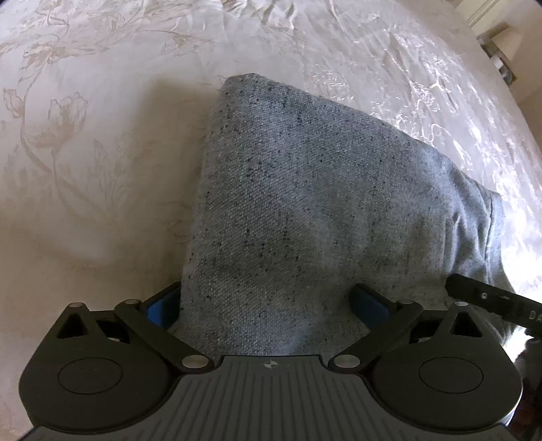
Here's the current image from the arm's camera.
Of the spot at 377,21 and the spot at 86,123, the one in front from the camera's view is the spot at 86,123.
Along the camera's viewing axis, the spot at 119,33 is 0.144 m out.
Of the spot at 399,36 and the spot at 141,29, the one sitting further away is the spot at 399,36.
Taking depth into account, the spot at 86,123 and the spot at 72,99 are 0.029 m apart.
